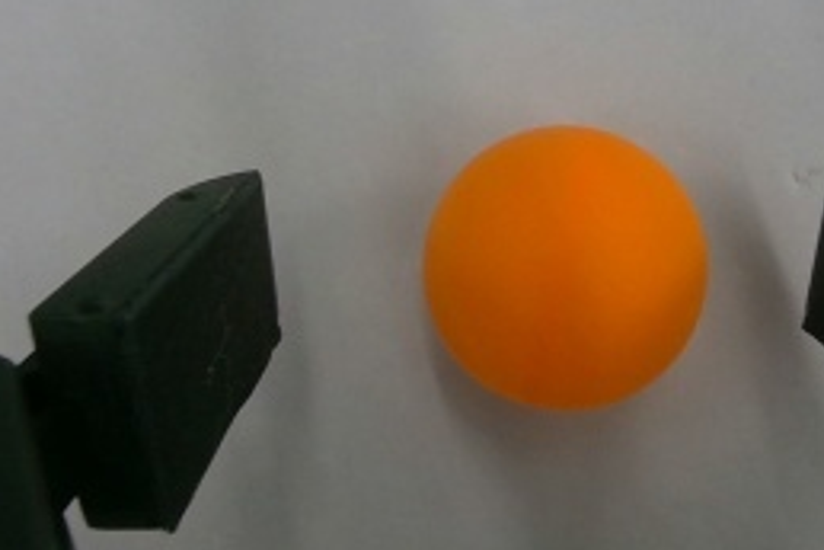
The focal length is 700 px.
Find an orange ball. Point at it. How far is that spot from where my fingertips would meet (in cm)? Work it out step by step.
Where the fingertips would meet: pixel (548, 264), depth: about 11.2 cm
Orange ball: pixel (563, 267), depth: about 8.7 cm
Ahead = object depth - fingertip depth = 8.7 - 11.2 = -2.5 cm
Right of the fingertips: about 0.0 cm
Down from the fingertips: about -0.1 cm
Distance = sqrt(ahead^2 + right^2 + down^2) = sqrt((-2.5)^2 + 0.0^2 + (-0.1)^2) = 2.5 cm
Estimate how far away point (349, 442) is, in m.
0.119
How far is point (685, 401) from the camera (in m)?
0.116
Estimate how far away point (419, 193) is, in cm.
12.4
